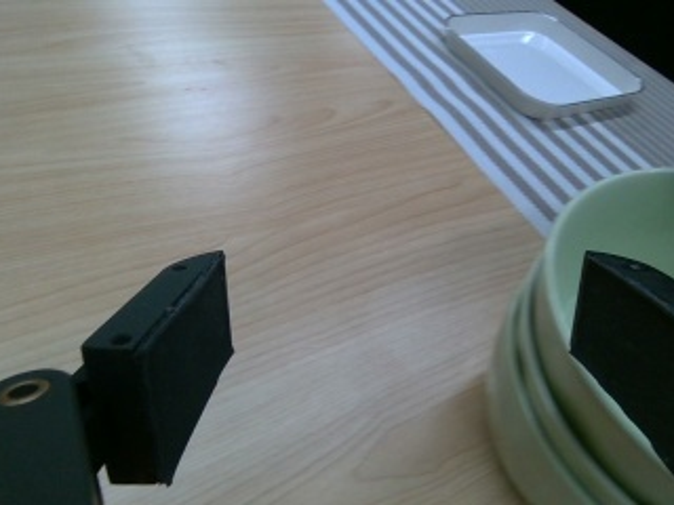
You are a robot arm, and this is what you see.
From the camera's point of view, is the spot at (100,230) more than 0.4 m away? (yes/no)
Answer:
no
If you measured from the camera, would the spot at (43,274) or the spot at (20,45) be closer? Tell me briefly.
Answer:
The spot at (43,274) is the nearer one.
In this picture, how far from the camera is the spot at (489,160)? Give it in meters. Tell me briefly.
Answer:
Depth: 0.319 m.
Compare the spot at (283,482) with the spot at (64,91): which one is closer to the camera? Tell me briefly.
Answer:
The spot at (283,482) is in front.
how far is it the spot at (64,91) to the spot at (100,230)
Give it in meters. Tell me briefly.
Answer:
It comes to 0.124 m.
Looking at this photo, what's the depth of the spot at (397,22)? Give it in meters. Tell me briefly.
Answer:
Approximately 0.437 m.
